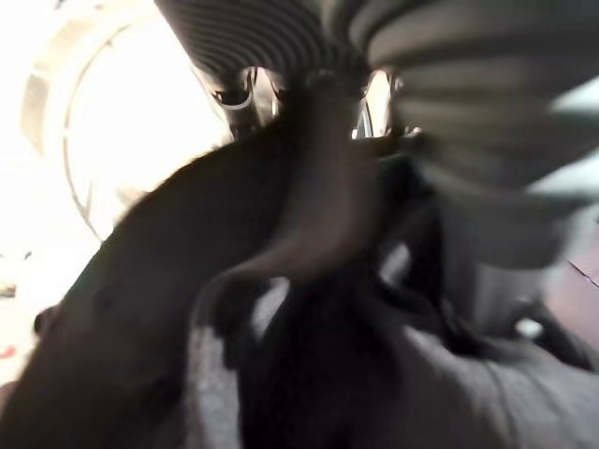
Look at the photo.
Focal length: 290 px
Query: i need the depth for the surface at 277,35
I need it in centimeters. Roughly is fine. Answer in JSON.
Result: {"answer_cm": 7}
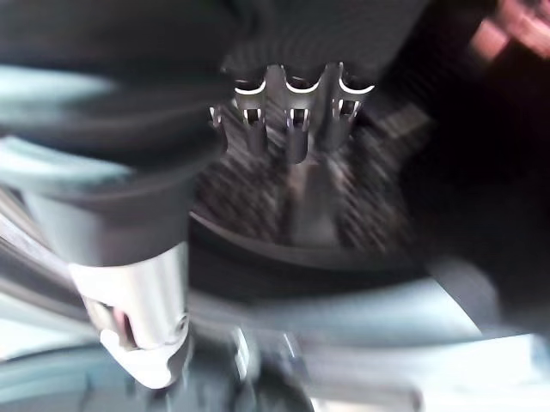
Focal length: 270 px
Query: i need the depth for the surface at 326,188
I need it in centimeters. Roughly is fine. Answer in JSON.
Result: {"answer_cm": 14}
